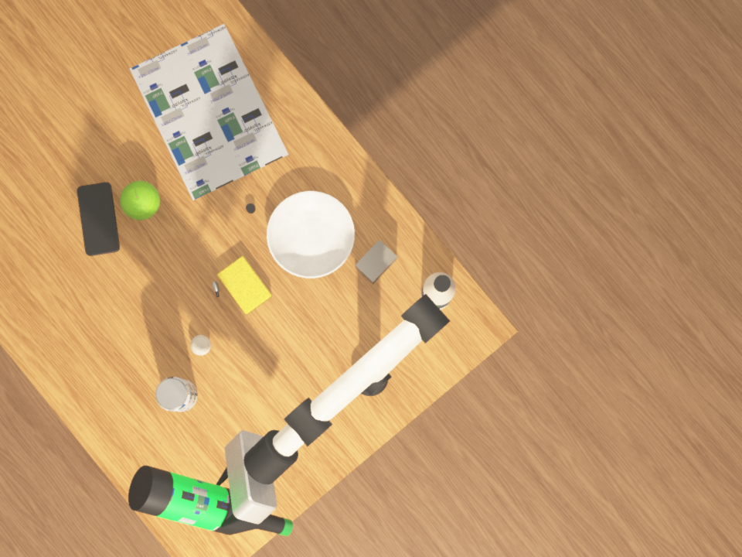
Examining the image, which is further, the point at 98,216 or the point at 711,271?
the point at 711,271

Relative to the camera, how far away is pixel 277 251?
105.72 inches

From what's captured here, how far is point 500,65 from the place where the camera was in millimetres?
3592

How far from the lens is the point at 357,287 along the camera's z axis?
270.0 cm

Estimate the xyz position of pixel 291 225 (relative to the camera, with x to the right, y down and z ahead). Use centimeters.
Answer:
(-15.8, -10.5, 270.8)

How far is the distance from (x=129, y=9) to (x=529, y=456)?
1517 mm

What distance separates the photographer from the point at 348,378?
7.120 ft

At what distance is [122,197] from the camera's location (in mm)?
2658

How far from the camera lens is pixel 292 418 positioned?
2.179m

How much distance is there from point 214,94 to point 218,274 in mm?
364

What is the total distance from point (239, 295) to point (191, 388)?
0.689 ft

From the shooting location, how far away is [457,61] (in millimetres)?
3593

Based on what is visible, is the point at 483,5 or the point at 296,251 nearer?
the point at 296,251

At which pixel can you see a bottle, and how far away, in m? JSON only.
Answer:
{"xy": [439, 288], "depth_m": 2.468}

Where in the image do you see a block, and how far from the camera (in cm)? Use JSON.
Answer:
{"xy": [376, 261], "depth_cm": 265.2}

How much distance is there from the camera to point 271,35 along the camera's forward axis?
11.807 feet

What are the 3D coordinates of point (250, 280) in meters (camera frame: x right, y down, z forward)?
(-0.234, 0.004, 2.675)

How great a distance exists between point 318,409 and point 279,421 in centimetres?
50.8
